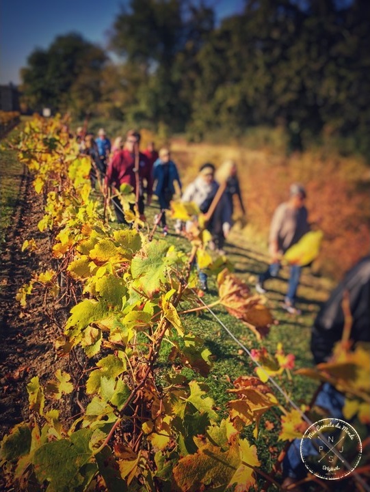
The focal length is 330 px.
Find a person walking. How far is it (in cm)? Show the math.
Location: (325, 353)
Edge pixels: (292, 488), (364, 257)
Size in pixels = sqrt((364 - 292)**2 + (488 - 257)**2) = 242 px
Physical size ~ 111.6 cm
Depth = focal length * physical size / size in pixels = 330 * 111.6 / 242 = 152.2 cm
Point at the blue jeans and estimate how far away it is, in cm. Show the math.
Location: (310, 447)
Edge pixels: (284, 477), (336, 389)
Size in pixels = sqrt((336 - 284)**2 + (477 - 389)**2) = 102 px
Physical size ~ 60.1 cm
Depth = focal length * physical size / size in pixels = 330 * 60.1 / 102 = 194.4 cm
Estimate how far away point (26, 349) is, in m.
1.587
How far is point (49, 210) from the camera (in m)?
1.963
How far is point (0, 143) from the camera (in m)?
2.153
